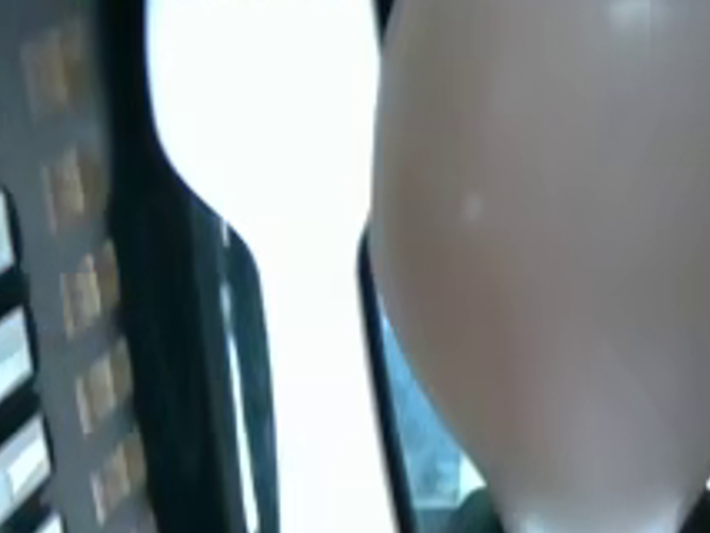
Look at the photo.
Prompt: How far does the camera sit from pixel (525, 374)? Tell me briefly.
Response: Depth: 3.5 inches.

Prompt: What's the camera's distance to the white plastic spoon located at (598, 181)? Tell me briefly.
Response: Looks like 3.1 inches.

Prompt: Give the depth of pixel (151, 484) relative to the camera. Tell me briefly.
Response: Depth: 5.6 inches.

